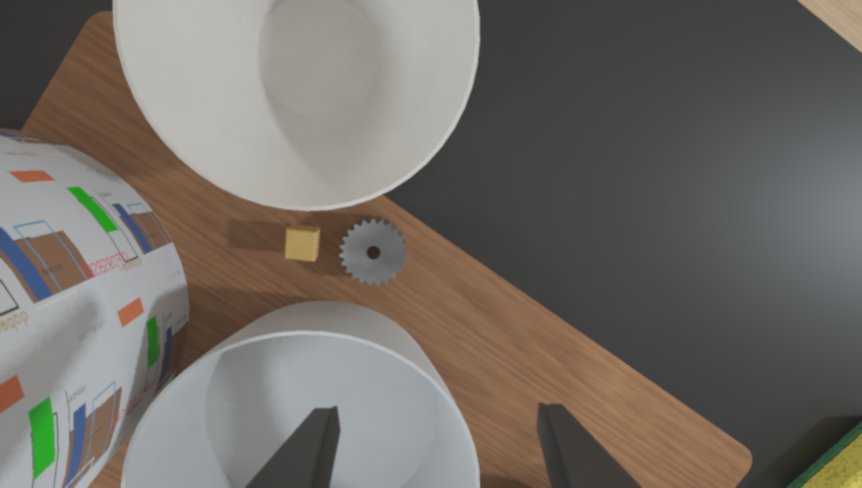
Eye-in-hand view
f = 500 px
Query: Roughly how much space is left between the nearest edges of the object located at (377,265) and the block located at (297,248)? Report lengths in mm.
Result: 14
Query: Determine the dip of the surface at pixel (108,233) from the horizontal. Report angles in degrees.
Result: 89
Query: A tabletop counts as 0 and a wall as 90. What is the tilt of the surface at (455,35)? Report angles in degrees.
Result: 55
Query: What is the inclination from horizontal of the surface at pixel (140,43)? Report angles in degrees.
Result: 56
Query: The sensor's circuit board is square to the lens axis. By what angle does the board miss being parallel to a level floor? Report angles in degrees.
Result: 12
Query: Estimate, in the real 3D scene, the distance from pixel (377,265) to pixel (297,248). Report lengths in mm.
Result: 48
